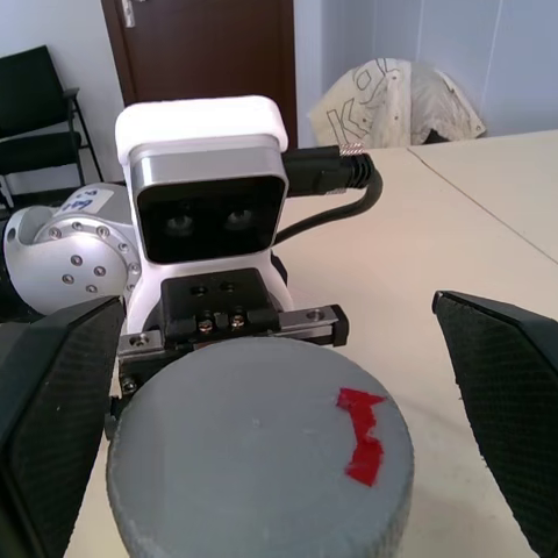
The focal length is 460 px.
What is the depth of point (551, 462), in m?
0.065
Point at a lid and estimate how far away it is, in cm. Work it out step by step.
Pixel: (260, 464)
Opposite edges: (109, 448), (413, 448)
Size in the image = 413 - 109 = 304 px
Physical size ≈ 4.9 cm
Distance from the camera = focal length * physical size / size in the image = 460 * 4.9 / 304 = 7.4 cm
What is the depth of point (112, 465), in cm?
7.4
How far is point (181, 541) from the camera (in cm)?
6.2
